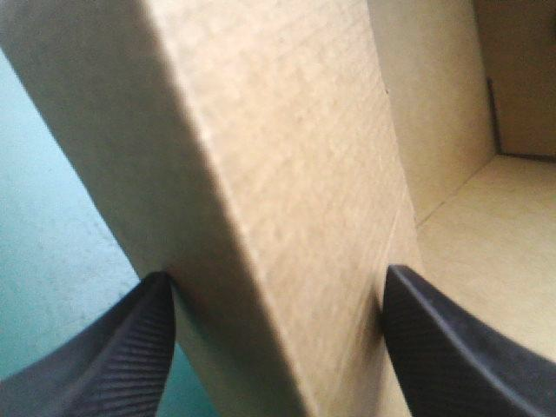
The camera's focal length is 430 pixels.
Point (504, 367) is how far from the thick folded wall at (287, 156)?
It's about 5.5 cm.
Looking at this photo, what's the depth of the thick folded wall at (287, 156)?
About 9.3 cm from the camera.
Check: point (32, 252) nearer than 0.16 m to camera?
No
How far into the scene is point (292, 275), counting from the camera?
Maybe 9.0 cm.
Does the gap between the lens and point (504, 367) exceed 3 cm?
Yes
